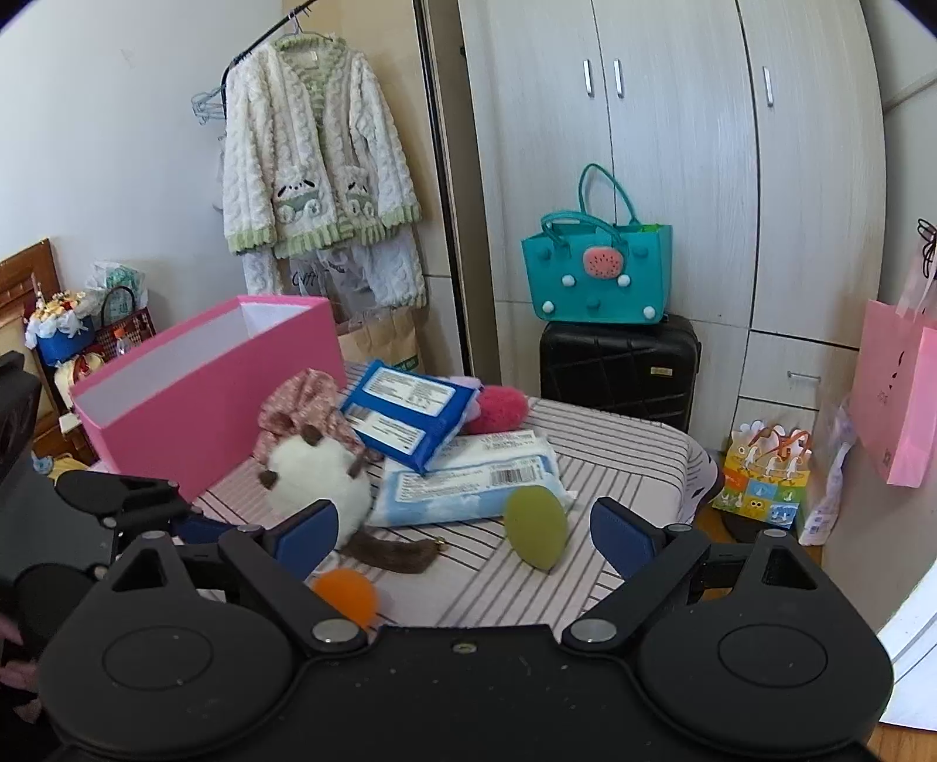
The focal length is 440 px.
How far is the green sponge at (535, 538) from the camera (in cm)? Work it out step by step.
Real size: about 5.2 cm
Opposite edges: (535, 486), (535, 567)
Apparent size = 567 - 486 = 81 px
Depth = focal length * real size / apparent size = 440 * 5.2 / 81 = 28.2 cm
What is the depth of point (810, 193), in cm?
64.8
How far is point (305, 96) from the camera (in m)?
0.885
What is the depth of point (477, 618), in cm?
23.5
